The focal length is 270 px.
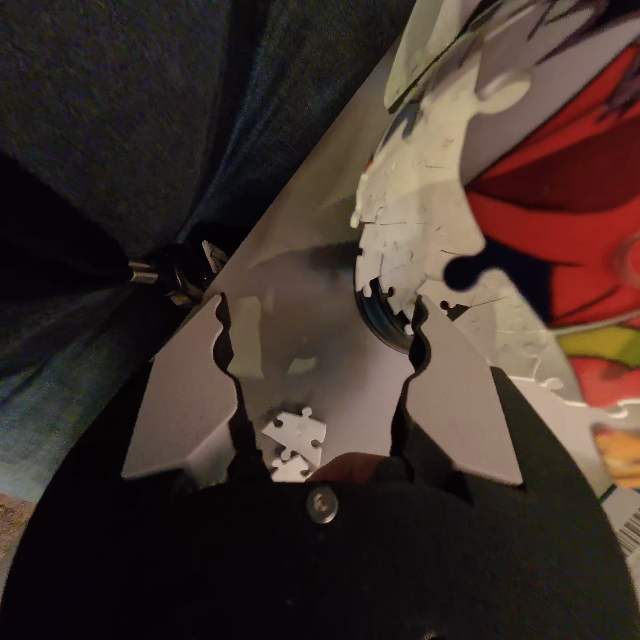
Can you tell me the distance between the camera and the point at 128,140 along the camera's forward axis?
7.2cm

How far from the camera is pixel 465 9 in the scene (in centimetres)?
6.4

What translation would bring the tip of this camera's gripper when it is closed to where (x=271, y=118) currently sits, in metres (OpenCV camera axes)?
(-0.031, -0.112, 0.016)

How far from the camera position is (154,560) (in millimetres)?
43

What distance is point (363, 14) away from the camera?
0.502ft

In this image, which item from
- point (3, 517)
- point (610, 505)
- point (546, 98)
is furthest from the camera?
point (3, 517)

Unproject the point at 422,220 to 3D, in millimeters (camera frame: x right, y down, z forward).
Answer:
(30, -29, 78)

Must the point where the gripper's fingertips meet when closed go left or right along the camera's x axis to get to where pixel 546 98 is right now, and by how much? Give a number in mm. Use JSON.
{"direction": "right", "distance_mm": 30}

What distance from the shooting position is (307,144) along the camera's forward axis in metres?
0.184

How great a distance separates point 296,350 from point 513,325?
10.4 centimetres

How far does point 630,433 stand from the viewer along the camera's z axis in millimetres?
87

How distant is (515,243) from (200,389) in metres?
0.088

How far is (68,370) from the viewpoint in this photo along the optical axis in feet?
0.589

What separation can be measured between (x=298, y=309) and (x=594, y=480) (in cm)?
22.7

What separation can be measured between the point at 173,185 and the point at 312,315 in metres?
0.089

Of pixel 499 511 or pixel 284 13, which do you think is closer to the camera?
pixel 499 511

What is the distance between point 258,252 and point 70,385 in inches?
6.32

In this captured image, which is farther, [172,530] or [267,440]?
[267,440]

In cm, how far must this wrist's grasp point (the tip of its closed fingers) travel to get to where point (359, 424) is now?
8.3

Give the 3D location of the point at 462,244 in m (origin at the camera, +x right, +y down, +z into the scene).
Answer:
(0.041, -0.022, 0.077)

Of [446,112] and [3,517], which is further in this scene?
[3,517]

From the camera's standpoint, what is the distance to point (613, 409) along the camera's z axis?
0.087m

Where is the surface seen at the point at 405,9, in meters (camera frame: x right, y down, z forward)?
(0.050, -0.180, 0.156)

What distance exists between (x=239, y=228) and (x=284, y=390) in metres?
0.142

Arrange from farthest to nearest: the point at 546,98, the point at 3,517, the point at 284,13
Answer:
the point at 3,517 → the point at 284,13 → the point at 546,98

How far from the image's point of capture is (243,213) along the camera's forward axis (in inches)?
8.33

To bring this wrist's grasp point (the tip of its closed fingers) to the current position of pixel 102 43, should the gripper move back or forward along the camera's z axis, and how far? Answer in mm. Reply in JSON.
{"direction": "back", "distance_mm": 97}
